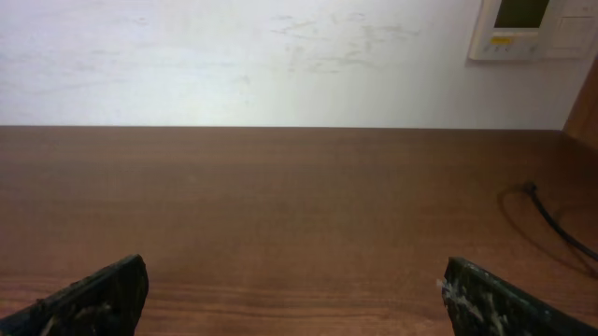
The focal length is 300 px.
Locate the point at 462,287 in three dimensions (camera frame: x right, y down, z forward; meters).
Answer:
(0.047, 0.034, 0.085)

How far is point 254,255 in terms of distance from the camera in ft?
1.069

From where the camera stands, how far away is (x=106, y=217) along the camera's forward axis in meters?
0.376

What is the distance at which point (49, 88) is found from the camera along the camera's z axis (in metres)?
0.583

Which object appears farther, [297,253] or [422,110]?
[422,110]

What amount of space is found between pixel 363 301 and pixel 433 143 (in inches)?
15.32

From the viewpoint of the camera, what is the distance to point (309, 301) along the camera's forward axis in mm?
278

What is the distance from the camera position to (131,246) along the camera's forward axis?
334 mm

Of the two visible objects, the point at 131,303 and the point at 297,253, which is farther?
the point at 297,253

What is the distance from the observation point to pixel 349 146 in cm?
55.4

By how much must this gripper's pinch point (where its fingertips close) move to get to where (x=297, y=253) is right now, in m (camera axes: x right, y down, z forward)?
(0.002, 0.059, 0.233)

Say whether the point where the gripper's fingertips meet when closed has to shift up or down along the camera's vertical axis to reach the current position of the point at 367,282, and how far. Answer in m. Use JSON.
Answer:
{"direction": "down", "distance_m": 0.079}

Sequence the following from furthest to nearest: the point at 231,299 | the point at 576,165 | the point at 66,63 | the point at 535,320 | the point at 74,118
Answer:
1. the point at 74,118
2. the point at 66,63
3. the point at 576,165
4. the point at 231,299
5. the point at 535,320

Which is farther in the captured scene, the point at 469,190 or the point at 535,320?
the point at 469,190

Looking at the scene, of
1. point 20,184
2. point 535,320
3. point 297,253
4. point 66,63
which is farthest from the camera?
point 66,63

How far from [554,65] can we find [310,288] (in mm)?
628

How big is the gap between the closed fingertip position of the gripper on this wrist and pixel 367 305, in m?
0.212

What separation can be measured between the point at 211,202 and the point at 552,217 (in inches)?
17.42

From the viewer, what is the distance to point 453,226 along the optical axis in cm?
36.8

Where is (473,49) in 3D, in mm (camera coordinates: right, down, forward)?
(320, -213, 544)

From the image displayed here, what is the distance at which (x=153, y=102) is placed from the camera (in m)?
0.599

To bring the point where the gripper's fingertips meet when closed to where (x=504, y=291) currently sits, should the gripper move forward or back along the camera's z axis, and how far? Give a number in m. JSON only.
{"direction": "back", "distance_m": 0.025}

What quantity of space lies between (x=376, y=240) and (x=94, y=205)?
1.186 feet

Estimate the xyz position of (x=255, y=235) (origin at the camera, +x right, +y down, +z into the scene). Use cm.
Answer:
(-4.7, 8.0, 35.2)

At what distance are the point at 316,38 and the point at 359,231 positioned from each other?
1.179 ft

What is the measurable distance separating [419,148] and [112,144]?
22.02 inches

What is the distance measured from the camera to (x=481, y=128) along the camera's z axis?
0.630 m
